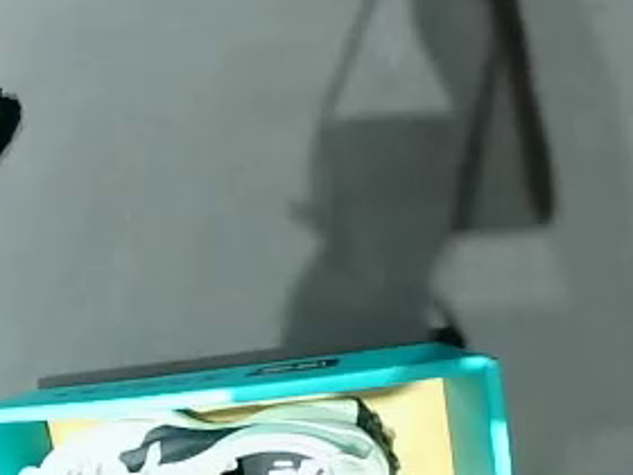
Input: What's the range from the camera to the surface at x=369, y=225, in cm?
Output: 37.4 centimeters
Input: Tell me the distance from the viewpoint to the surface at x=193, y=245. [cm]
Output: 38.6 centimeters
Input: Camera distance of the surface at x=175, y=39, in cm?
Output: 42.4 centimeters
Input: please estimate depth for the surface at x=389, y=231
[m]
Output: 0.372 meters
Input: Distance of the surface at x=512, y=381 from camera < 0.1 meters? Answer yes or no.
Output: no
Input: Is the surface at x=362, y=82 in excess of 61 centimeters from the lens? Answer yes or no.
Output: no
